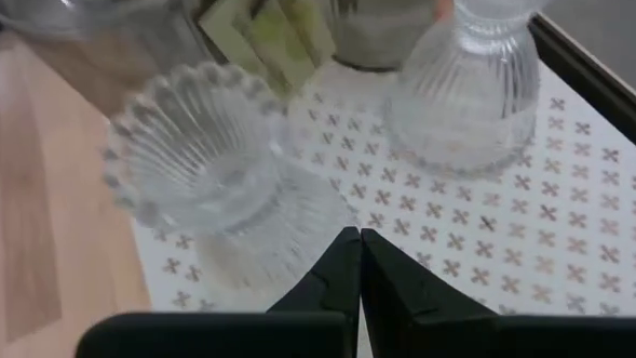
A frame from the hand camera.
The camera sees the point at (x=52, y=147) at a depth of 15 inches.
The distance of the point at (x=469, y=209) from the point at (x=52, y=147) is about 16 inches.
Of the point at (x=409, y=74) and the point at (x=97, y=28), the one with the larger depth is the point at (x=409, y=74).
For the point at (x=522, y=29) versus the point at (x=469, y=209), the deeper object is the point at (x=469, y=209).
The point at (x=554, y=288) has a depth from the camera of 5 inches.
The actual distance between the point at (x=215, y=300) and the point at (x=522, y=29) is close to 6 inches.
